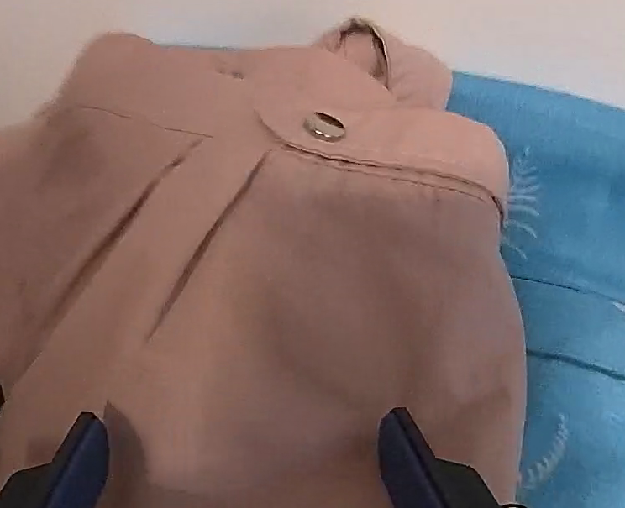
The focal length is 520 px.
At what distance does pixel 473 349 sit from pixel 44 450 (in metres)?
0.110

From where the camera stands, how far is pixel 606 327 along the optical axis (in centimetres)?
14.8

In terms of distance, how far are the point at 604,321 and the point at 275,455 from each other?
0.113 m

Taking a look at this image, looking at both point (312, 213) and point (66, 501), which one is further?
point (312, 213)

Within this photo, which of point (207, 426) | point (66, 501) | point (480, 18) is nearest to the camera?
point (66, 501)

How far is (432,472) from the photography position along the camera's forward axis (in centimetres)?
8.8

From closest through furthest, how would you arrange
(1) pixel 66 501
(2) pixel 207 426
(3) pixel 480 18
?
(1) pixel 66 501, (2) pixel 207 426, (3) pixel 480 18

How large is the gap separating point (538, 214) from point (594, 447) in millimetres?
78

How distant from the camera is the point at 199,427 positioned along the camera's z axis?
0.108m

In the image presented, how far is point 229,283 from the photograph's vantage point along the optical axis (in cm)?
12.9

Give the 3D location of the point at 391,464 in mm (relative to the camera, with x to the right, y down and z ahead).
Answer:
(18, 44, 103)

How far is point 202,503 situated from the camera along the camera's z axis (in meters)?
0.102

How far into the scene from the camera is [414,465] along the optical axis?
0.302 ft

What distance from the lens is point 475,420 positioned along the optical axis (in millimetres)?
113

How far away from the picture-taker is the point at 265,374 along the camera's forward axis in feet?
0.388

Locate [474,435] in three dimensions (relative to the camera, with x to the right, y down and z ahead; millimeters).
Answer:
(38, 41, 111)

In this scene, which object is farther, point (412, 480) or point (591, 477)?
point (591, 477)

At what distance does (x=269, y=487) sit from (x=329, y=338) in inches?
1.50

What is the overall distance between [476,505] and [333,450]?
0.135 feet

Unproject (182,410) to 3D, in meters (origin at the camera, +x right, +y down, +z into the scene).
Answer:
(-0.029, 0.035, 0.110)

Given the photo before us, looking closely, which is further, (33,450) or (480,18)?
(480,18)

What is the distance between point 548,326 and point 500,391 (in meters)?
0.054

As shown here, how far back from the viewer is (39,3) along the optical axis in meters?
0.375
